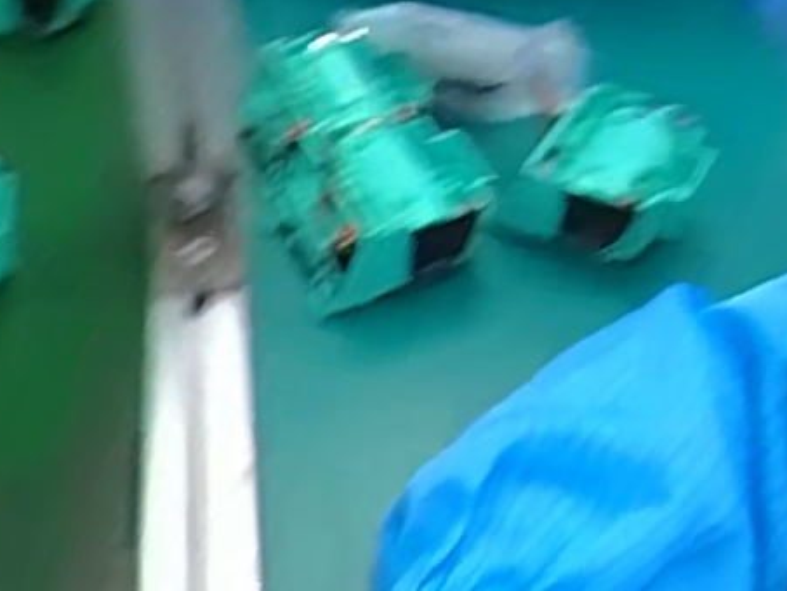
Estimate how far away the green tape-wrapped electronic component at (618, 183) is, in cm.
51.5
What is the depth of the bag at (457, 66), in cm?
59.1
